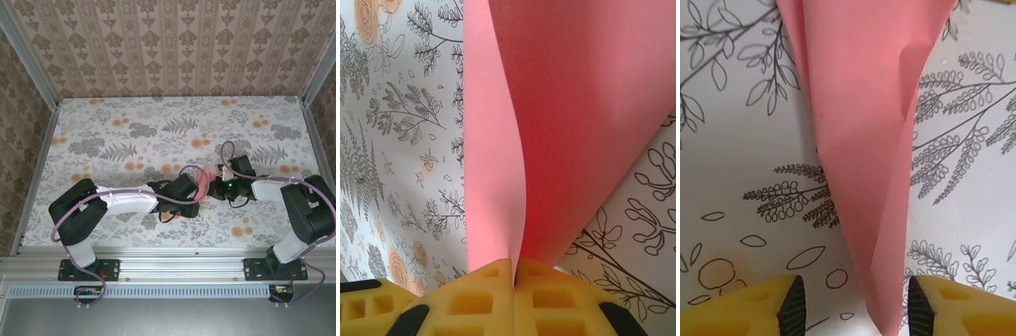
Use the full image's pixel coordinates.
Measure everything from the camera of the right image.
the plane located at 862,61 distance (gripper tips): 6cm
